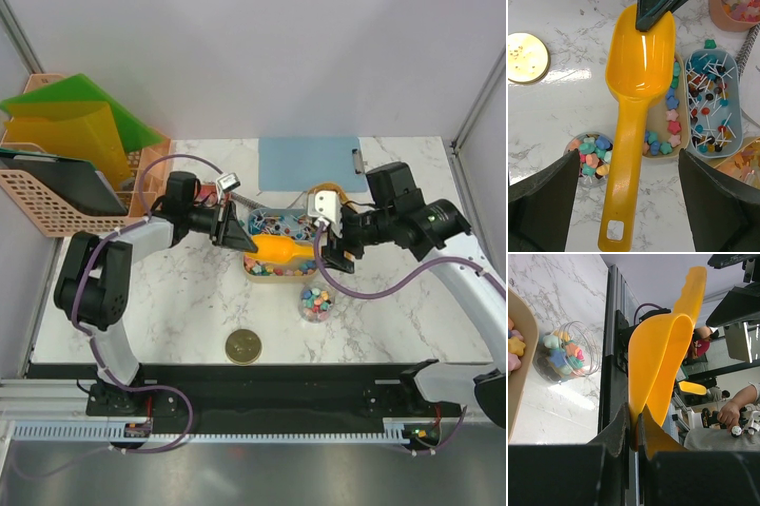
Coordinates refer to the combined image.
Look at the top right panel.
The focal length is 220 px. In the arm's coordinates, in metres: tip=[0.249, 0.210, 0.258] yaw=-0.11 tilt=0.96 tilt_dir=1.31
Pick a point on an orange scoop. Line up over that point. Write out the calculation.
Orange scoop: pixel (642, 64)
Spot straight below the gripper: (625, 157)
Error right in the picture ≈ 0.027 m
Error up in the picture ≈ 0.090 m
Picture right, in the arm's axes = (cos(yaw), sin(yaw)) = (cos(-0.11), sin(-0.11)) = (0.994, -0.110)
Picture up, in the arm's axes = (-sin(yaw), cos(yaw)) = (0.110, 0.994)
Move = error right × picture right + error up × picture up = 0.027 × (0.994, -0.110) + 0.090 × (0.110, 0.994) = (0.037, 0.086) m
New position = tip + move = (0.249, 0.210) + (0.037, 0.086) = (0.286, 0.296) m
Distance to move = √(0.037² + 0.086²) = 0.094 m
Lined up to begin with (within 0.02 m)? 0.094 ≥ 0.02, so no
